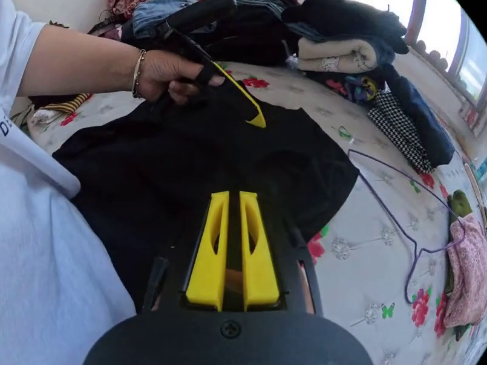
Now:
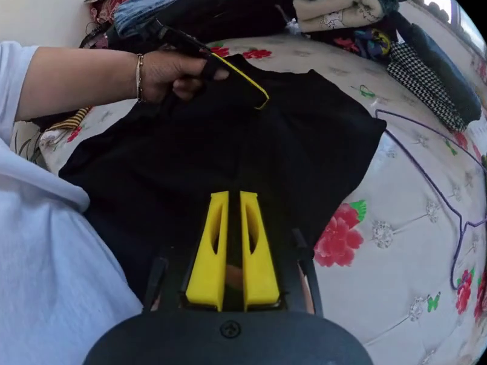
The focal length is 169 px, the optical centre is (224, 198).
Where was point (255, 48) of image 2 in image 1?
[255, 76]
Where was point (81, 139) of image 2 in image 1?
[79, 126]
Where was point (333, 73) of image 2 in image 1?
[319, 112]
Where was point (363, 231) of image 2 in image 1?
[325, 244]
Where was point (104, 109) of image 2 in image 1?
[103, 101]
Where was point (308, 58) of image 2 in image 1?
[299, 95]
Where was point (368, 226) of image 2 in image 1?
[329, 241]
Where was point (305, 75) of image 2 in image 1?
[294, 111]
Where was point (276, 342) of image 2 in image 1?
on the gripper
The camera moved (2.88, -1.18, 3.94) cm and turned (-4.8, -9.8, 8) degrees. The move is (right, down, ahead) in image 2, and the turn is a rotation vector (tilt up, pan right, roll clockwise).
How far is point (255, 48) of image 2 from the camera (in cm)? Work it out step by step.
In image 1: (255, 76)
Lens distortion: too large to triangulate
Estimated depth ≈ 39.7 cm
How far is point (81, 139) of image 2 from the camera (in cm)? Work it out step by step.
In image 1: (79, 126)
Lens distortion: too large to triangulate
Estimated depth ≈ 42.6 cm
